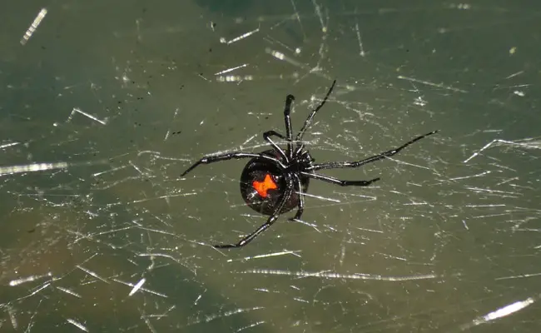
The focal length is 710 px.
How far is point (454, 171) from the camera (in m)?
0.107
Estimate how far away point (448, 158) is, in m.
0.106
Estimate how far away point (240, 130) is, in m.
0.112
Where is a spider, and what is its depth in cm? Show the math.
Pixel: (285, 172)
Opposite edges: (181, 175), (435, 132)
Apparent span = √((435 − 181)² + (175 − 132)²) = 258 px
Actual span ≈ 3.7 cm
Depth = focal length × actual span / apparent span = 710 × 3.7 / 258 = 10.2 cm
